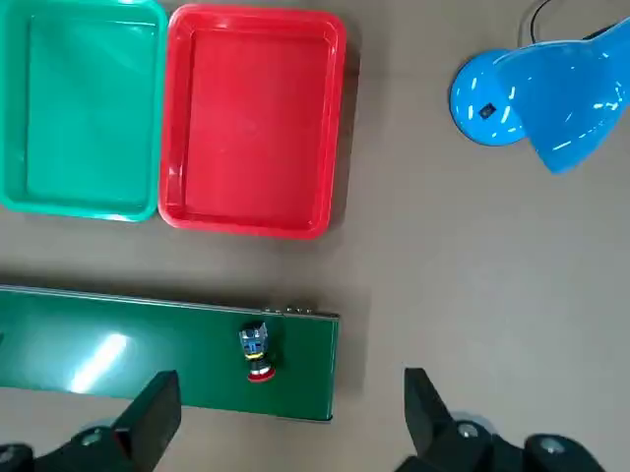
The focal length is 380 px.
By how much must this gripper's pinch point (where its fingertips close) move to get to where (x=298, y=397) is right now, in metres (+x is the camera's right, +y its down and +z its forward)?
(-0.017, 0.180, 0.401)

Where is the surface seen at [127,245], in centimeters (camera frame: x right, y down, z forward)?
(-30.9, 1.3, 62.1)

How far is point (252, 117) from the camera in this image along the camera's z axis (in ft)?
1.94

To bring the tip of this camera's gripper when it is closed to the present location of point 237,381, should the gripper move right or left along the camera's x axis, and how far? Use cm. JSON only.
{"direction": "left", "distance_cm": 10.7}

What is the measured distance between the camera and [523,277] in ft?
1.94

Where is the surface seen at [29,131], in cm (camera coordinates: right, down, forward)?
(-46.5, -17.3, 61.2)

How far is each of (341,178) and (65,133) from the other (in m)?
0.45

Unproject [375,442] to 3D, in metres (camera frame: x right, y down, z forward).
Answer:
(0.098, 0.337, 0.625)

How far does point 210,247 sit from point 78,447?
0.54m

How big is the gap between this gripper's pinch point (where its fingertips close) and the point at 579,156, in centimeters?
27.6

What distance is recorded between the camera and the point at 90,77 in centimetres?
60.0

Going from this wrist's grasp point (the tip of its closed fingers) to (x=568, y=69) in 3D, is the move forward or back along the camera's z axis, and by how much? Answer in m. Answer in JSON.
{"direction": "forward", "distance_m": 0.120}

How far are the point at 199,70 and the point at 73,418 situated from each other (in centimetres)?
62.0

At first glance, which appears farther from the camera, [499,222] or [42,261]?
[42,261]

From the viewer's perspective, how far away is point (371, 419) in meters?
0.62

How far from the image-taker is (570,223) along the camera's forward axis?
1.906 ft

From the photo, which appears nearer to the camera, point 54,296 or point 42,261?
point 54,296

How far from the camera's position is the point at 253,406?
56.2cm

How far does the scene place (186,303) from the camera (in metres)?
0.57

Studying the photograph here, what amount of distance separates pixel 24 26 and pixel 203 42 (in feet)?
0.93

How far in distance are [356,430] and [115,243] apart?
1.645ft

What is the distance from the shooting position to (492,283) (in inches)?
23.41

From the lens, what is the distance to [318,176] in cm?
59.1

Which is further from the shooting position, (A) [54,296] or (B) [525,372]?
(B) [525,372]

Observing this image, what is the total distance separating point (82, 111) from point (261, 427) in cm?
59.2
